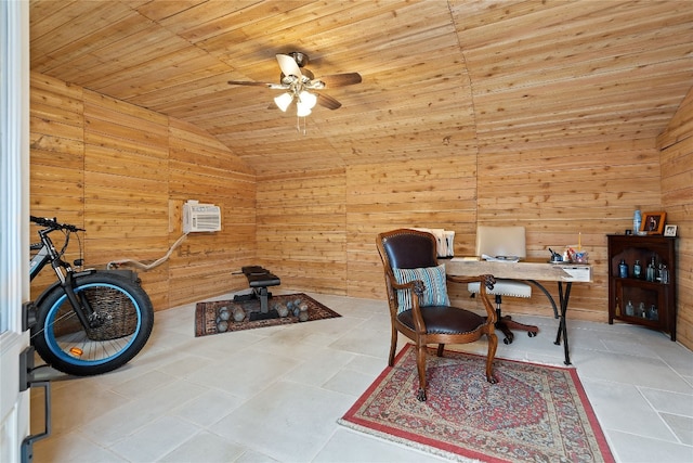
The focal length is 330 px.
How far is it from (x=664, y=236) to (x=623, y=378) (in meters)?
1.66

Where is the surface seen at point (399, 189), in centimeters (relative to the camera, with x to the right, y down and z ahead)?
(78, -62, 493)

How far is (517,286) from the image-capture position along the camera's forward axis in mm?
3283

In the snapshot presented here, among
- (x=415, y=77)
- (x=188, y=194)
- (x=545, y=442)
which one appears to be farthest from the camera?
(x=188, y=194)

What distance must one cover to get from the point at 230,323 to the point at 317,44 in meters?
3.01

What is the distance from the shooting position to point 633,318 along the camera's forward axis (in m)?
3.55

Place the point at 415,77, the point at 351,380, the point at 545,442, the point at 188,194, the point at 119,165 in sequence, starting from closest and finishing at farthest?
the point at 545,442, the point at 351,380, the point at 415,77, the point at 119,165, the point at 188,194

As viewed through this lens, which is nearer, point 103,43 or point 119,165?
point 103,43

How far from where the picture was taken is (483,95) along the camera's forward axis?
3.36 metres

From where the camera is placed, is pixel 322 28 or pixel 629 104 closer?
pixel 322 28

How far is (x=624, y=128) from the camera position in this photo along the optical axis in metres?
3.57

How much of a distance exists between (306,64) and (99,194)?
2.79 m

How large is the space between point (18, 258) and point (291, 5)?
2304 mm

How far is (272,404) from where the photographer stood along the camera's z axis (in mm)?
2152

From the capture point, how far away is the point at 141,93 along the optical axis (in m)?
3.86

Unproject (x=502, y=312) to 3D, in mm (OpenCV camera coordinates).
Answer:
(2011, 1044, 4289)

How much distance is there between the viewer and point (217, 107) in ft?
13.9

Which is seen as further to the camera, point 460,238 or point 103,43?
point 460,238

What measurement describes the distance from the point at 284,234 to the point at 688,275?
16.7 feet

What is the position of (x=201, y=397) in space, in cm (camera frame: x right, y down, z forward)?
(-97, 111, 224)

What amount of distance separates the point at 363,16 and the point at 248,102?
6.60 feet

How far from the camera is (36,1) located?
232cm

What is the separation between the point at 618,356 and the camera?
2.90m
